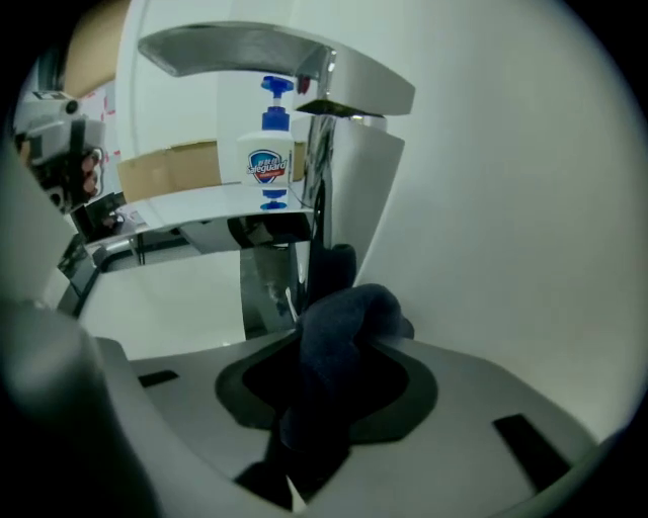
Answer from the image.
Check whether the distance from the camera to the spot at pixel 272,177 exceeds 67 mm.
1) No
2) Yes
2)
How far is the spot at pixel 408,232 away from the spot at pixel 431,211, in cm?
2.5 cm
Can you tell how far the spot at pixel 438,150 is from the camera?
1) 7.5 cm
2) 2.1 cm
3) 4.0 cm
1)
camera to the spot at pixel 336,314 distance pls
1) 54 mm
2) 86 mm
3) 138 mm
2)
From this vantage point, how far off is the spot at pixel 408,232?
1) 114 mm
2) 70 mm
1)
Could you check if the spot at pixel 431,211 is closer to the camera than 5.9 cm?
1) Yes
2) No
2)
